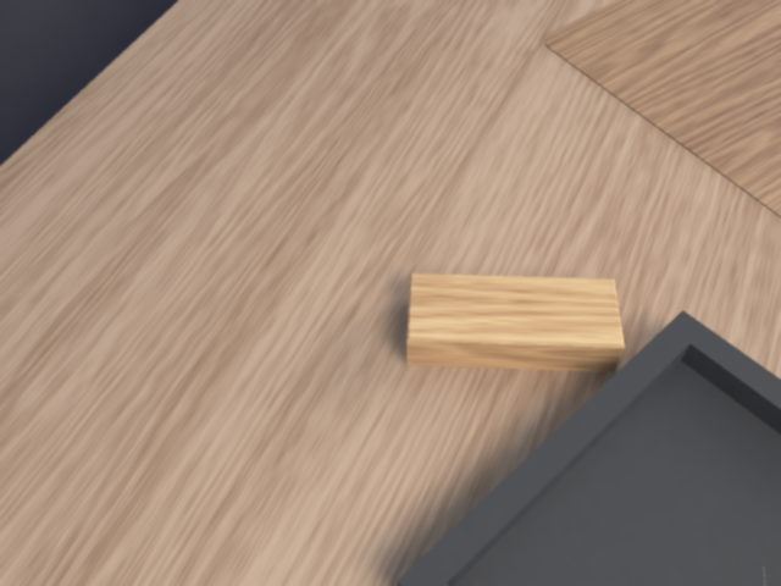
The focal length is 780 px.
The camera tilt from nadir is 36°.
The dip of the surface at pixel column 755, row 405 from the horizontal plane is 90°.
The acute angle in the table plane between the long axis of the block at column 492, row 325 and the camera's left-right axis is 3°.
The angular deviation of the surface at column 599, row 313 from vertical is 90°.
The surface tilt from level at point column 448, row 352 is 90°.
